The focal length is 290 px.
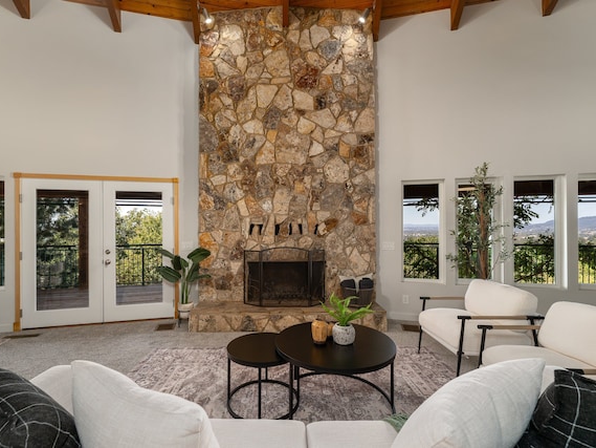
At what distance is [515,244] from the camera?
4.49 metres

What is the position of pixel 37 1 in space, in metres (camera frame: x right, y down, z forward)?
(-3.70, -3.15, 3.99)

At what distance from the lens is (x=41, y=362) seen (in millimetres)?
2940

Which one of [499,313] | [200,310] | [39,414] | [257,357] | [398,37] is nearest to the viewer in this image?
[39,414]

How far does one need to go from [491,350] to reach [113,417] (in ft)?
8.47

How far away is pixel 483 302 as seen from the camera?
9.90 feet

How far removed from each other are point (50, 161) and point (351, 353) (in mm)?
4648

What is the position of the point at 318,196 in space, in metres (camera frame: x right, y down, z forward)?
(0.31, -0.42, 4.55)

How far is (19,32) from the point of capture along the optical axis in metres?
3.89

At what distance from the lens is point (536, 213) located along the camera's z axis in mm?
4489

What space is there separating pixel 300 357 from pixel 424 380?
4.58 feet

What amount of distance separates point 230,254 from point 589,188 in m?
5.27

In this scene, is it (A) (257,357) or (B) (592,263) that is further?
(B) (592,263)

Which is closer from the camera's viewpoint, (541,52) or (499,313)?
(499,313)

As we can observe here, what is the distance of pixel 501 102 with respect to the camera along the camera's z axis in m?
4.37

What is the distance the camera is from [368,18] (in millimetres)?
4518

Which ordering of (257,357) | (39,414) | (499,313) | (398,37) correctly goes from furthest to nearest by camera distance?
(398,37)
(499,313)
(257,357)
(39,414)

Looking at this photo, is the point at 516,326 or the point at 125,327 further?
the point at 125,327

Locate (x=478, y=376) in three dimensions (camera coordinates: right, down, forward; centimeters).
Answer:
(61, 51, 102)

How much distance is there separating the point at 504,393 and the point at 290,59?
189 inches

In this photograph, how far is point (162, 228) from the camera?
443 cm

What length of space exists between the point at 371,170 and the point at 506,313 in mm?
2520

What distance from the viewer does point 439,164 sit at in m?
4.48
